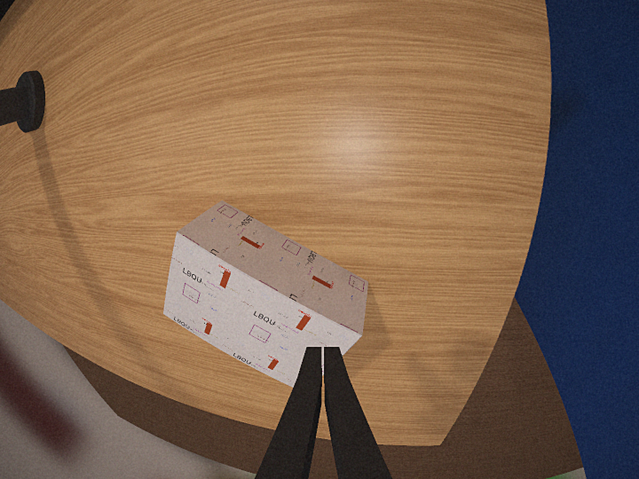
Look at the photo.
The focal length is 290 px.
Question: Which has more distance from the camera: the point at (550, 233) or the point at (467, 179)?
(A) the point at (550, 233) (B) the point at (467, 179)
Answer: A

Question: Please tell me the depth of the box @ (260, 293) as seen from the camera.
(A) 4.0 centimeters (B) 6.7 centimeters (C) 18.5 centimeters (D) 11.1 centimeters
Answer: C

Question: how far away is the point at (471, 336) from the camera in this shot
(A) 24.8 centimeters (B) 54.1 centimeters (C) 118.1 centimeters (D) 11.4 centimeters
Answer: A

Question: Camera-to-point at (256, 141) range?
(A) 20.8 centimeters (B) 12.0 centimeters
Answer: A

